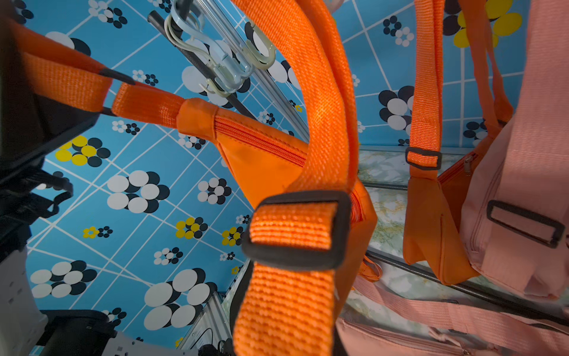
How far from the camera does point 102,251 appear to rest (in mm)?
588

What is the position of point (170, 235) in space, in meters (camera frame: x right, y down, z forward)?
(-0.432, 0.199, 0.685)

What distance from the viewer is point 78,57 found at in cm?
16.7

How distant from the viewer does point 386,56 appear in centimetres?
46.3

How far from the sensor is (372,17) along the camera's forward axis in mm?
418

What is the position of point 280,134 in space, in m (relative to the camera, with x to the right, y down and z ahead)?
(-0.012, -0.031, 0.164)

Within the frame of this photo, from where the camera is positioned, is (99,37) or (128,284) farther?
(128,284)

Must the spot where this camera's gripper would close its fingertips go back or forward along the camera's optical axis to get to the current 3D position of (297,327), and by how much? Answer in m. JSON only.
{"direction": "back", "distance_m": 0.050}

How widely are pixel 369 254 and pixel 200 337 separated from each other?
643mm

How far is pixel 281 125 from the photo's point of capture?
878mm

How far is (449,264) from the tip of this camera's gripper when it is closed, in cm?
27.5

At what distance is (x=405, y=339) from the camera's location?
1.120ft

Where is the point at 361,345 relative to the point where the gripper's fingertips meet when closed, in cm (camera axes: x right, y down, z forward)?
(12.2, 24.8, 27.7)

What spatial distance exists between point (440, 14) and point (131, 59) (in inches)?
28.88

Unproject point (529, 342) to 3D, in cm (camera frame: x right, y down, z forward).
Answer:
(31.6, 21.4, 26.8)

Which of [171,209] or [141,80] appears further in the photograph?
[171,209]

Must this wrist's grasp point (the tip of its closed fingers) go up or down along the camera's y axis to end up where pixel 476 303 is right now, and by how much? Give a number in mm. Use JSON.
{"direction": "down", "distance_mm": 155}

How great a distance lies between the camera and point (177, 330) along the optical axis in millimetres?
739

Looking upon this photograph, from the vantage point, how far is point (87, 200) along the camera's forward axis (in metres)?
0.555

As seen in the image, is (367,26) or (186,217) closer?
(367,26)

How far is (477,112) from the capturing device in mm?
439

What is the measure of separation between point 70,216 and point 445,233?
2.792 ft

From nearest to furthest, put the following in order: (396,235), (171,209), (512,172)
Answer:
(512,172)
(396,235)
(171,209)

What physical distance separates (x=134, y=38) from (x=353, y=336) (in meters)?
0.879

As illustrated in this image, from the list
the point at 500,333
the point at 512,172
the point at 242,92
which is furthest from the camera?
the point at 242,92

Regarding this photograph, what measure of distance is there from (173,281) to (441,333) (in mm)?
787

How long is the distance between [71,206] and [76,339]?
373 mm
